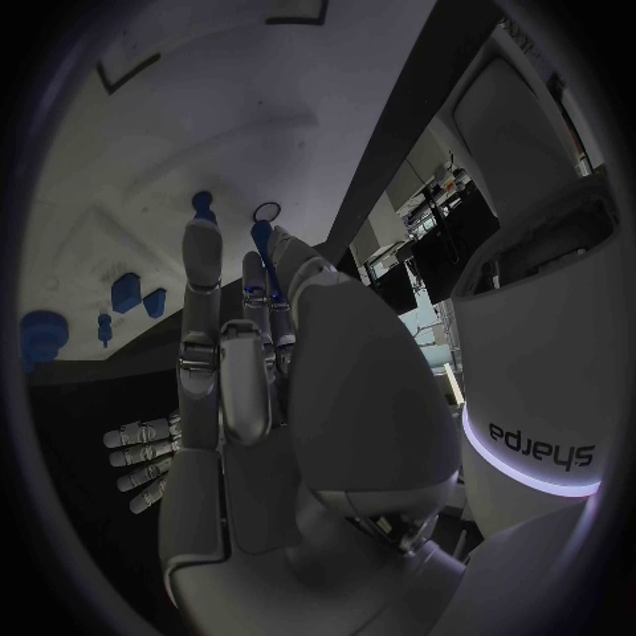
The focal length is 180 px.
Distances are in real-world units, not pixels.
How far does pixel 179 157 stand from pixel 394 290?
1.603 metres

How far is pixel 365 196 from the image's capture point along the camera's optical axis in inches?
7.19

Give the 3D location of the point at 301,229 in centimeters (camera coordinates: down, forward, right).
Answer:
(-7.5, 18.3, -1.3)

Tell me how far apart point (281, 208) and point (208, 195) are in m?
0.063

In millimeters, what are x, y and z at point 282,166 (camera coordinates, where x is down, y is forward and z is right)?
(-75, 95, -19)

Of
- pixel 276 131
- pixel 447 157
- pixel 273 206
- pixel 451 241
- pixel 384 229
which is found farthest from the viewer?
pixel 384 229

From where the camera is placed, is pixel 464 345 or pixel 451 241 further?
pixel 451 241

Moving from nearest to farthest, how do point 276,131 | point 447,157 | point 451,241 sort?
point 276,131
point 447,157
point 451,241

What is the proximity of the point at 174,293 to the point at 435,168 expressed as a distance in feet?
3.271

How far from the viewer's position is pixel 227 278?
0.195 meters

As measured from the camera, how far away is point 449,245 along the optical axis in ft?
2.489

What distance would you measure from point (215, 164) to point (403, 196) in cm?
104.3

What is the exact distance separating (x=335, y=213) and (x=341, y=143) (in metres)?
0.088

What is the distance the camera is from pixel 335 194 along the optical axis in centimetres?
15.4

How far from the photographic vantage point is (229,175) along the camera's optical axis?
81 mm

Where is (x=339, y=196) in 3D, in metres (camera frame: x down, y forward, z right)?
(-0.096, 0.160, 0.026)

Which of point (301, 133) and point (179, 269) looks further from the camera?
point (179, 269)

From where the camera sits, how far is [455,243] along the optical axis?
742 mm

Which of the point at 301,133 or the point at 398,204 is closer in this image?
the point at 301,133

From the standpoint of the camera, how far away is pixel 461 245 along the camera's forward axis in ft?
2.330

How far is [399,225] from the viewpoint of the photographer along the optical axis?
1384 millimetres

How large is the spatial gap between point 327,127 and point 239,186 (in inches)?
2.39

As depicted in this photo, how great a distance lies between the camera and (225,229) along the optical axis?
4.73 inches
